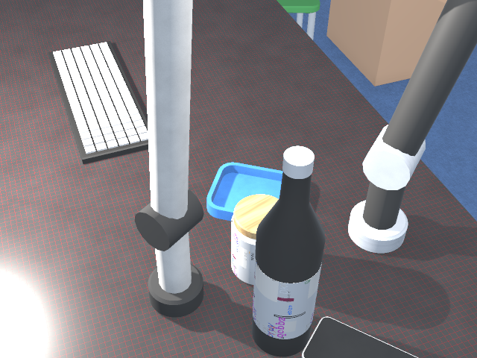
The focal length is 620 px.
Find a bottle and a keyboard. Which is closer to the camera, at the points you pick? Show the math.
Bottle: pixel (288, 262), depth ≈ 65.2 cm
Keyboard: pixel (99, 102), depth ≈ 114.0 cm
Comparison: 65.2 < 114.0
Closer: bottle
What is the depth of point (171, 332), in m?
0.803
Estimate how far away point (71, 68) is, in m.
1.223
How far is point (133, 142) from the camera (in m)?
1.060
